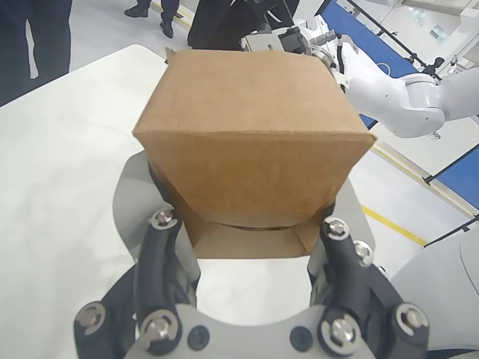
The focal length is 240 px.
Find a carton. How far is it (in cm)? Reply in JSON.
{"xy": [252, 136], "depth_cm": 6.9}
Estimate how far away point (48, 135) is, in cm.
33.8
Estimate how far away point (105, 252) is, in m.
0.285
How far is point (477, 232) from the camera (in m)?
0.387
